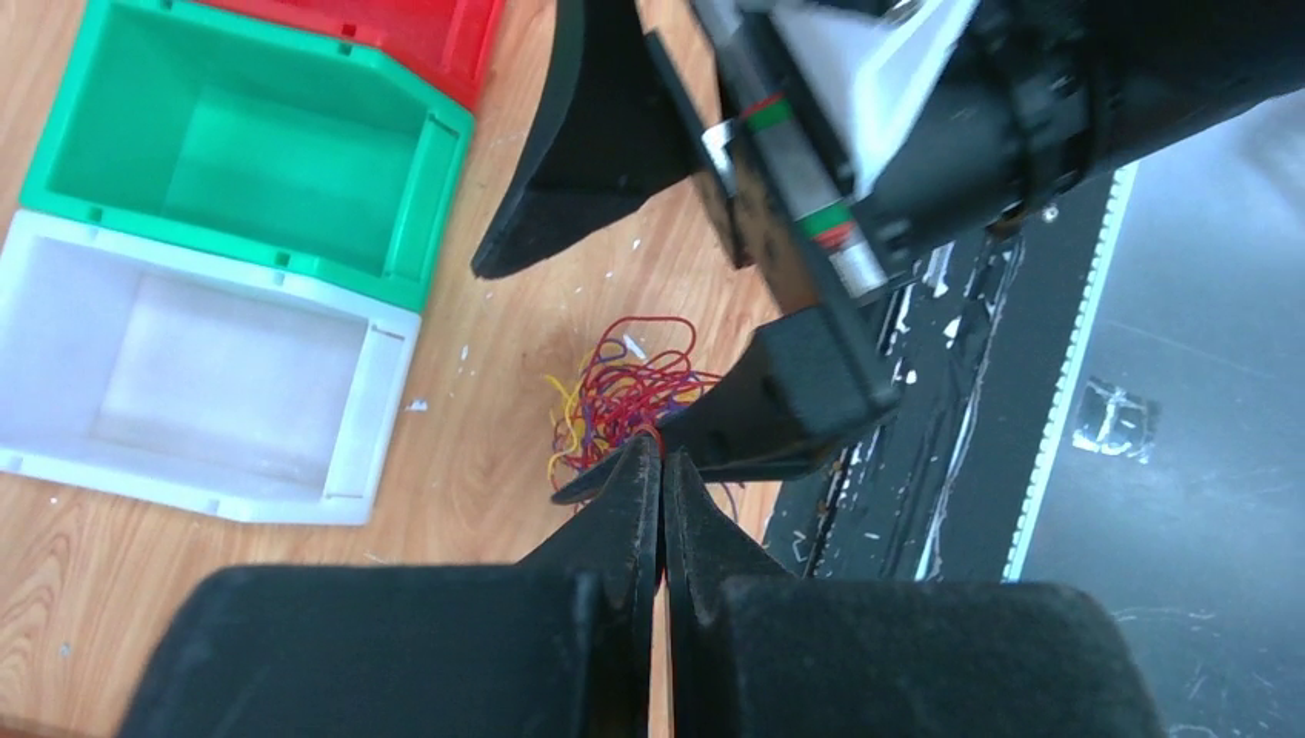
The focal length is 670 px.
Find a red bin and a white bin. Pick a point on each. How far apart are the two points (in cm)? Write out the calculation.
Red bin: pixel (437, 34), depth ≈ 37.8 cm
White bin: pixel (205, 369), depth ≈ 38.6 cm
Gap across the image ≈ 23.7 cm
Depth gap = 38.6 - 37.8 = 0.8 cm
Straight-line distance = √(gap across the image² + depth gap²) = √(23.7² + 0.8²) = 23.7 cm
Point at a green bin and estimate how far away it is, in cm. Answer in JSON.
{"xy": [251, 145], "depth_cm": 40.0}
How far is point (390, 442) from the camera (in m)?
0.395
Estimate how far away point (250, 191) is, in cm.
39.8
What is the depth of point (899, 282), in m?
0.121
